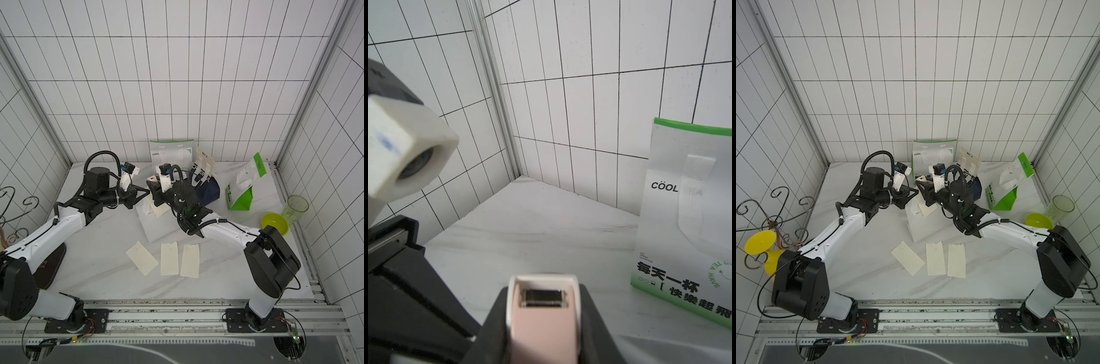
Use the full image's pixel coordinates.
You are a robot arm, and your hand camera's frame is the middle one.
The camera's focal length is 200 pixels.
- How far left/right must the TCP travel to sit in line with the green-and-white bag at pixel 731,221?
(A) 22 cm right (B) 22 cm left
- A
- Could you estimate how far the green-and-white bag at pixel 731,221 is from the camera?
(A) 24 cm (B) 212 cm (C) 49 cm (D) 102 cm
- A
